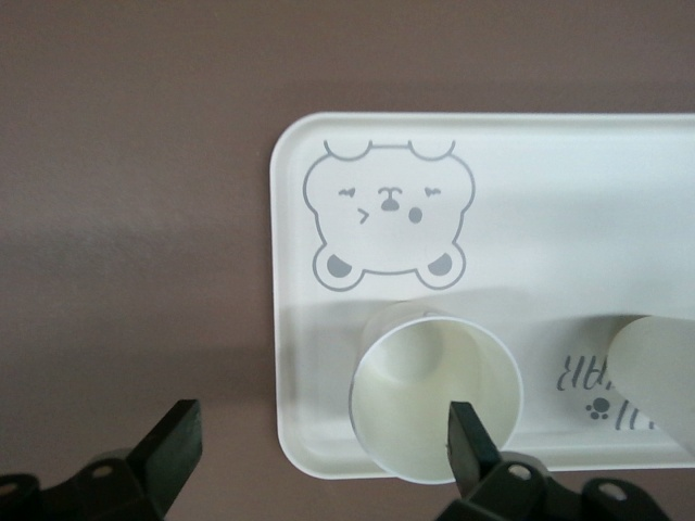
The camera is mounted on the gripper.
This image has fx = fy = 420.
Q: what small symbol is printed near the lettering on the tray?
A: a paw print
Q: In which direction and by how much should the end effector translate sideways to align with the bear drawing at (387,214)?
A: Right: 3.2 cm.
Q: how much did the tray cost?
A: can't tell from the photo
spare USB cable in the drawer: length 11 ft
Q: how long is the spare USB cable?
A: 11 ft
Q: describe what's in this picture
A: A white tray with a grey cartoon print sits on a brown surface, with two white cup-like objects on it and black gripper fingers at the bottom edge.
